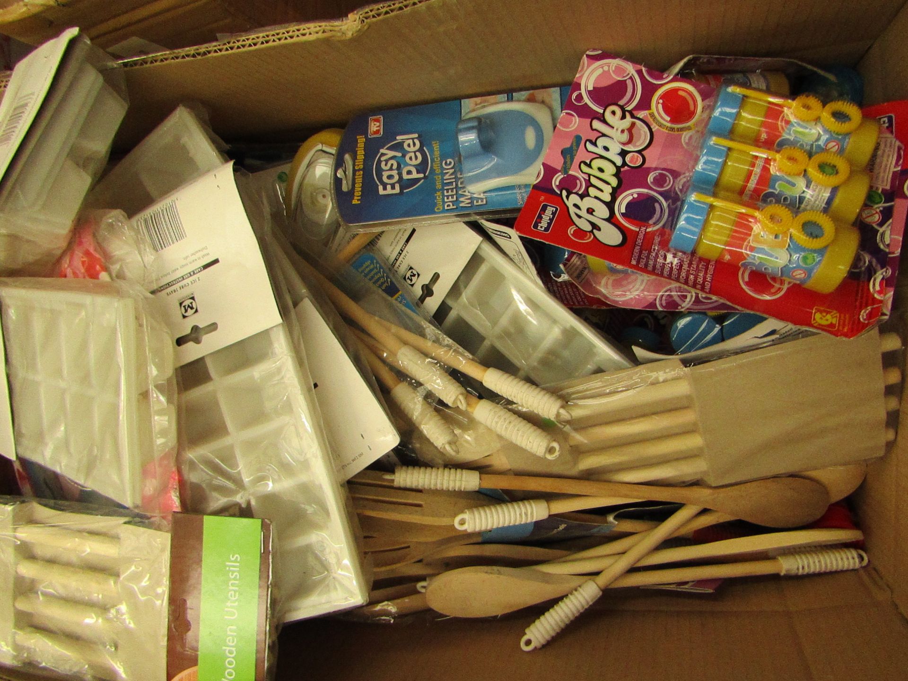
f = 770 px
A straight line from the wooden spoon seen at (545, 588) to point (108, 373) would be 26.9 centimeters long.
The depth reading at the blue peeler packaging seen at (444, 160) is 44.2 centimeters.
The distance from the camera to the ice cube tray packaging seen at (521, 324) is 46.9 centimeters.
